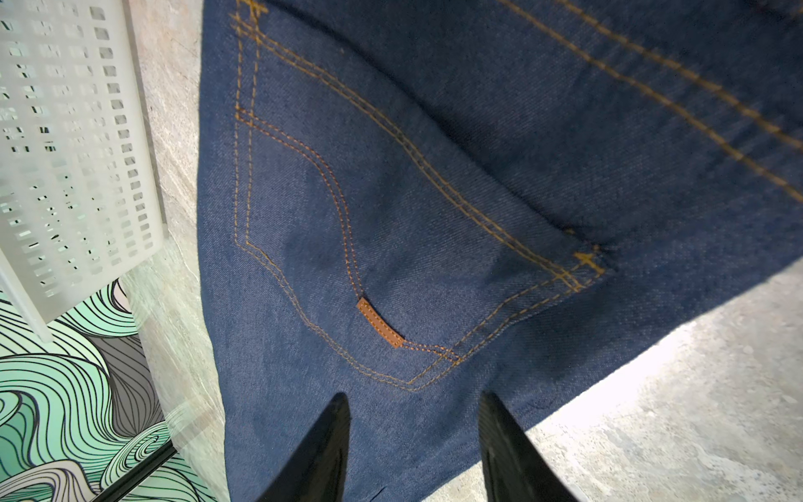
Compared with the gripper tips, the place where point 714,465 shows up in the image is lower.
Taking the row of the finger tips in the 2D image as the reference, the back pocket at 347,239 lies above it.
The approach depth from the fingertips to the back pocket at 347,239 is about 6.4 centimetres.
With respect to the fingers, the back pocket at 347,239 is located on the left.
